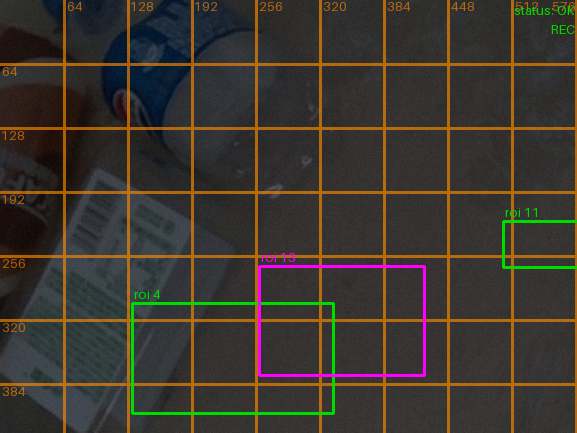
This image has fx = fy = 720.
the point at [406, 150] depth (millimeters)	286
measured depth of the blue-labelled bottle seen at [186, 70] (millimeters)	274
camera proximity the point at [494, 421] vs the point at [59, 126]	point at [494, 421]
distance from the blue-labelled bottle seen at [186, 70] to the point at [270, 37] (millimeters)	37
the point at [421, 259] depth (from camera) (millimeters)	274
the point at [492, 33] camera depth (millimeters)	282
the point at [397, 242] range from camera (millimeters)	279
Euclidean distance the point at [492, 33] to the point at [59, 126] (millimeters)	181
